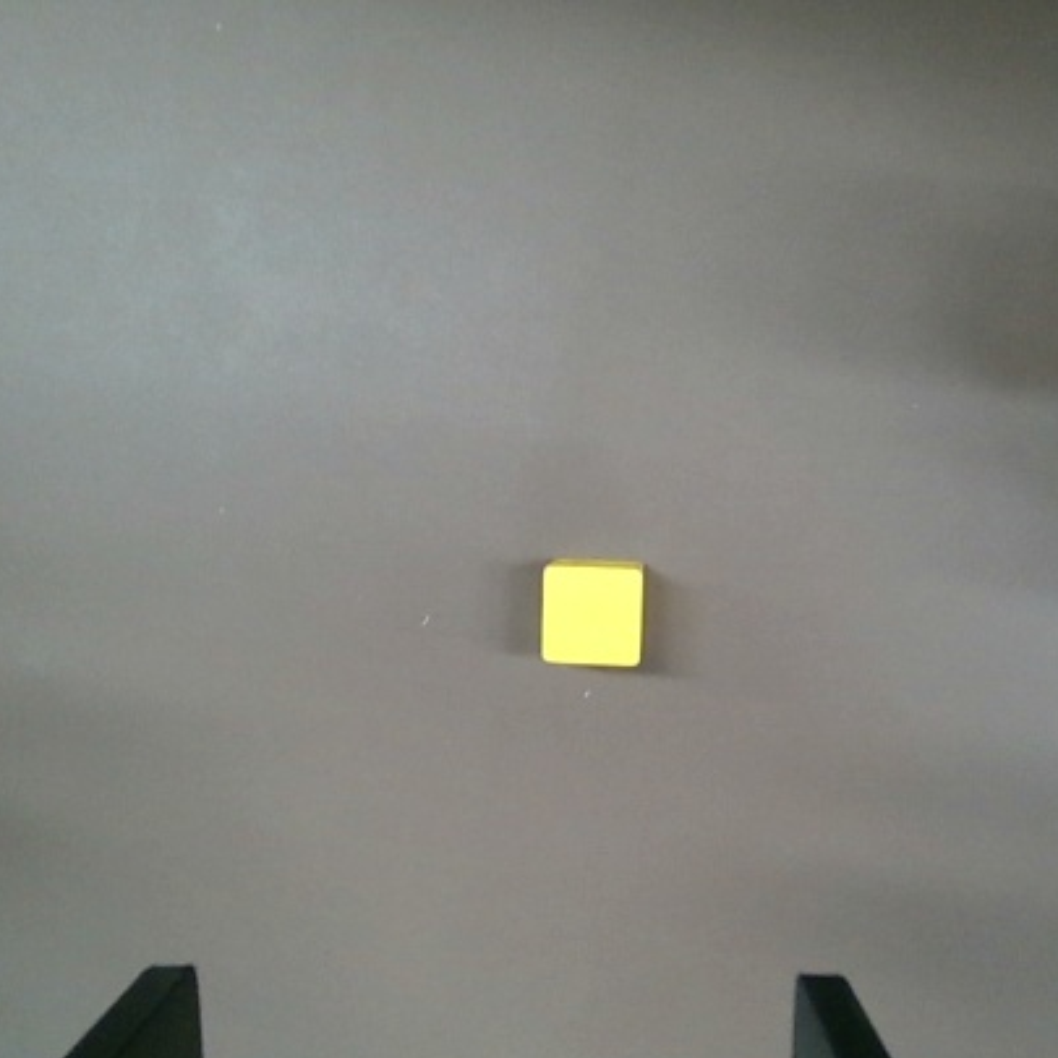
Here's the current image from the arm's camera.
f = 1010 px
From the image, the width of the yellow block is estimated at 4.9 centimeters.
The yellow block has a depth from the camera of 50.9 centimeters.
